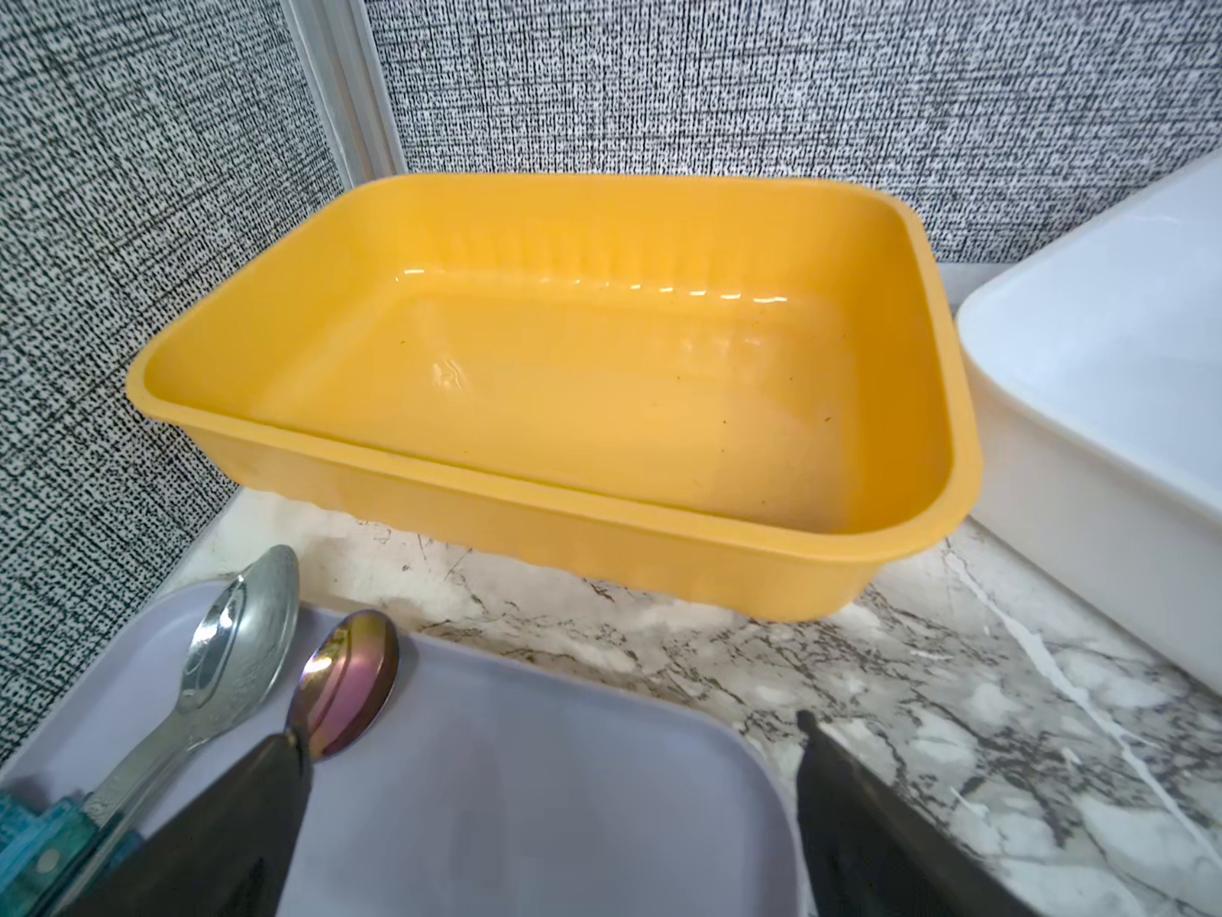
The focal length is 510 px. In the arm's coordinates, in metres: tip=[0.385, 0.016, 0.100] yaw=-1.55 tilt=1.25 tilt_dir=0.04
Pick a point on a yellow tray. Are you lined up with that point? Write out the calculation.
Yellow tray: at (639, 383)
Where the gripper would land if it went straight down: (561, 853)
Gap right in the picture ≈ 0.053 m
Gap up in the picture ≈ 0.200 m
Picture right, in the arm's axes = (cos(yaw), sin(yaw)) = (cos(-1.55), sin(-1.55)) = (0.021, -1.000)
Picture up, in the arm's axes = (-sin(yaw), cos(yaw)) = (1.000, 0.021)
Move = gap right × picture right + gap up × picture up = 0.053 × (0.021, -1.000) + 0.200 × (1.000, 0.021) = (0.201, -0.049) m
Goal = tip + move = (0.385, 0.016) + (0.201, -0.049) = (0.586, -0.033) m
Length of the move = √(0.201² + (-0.049)²) = 0.207 m
Lined up (within 0.02 m)? 0.207 ≥ 0.02, so no
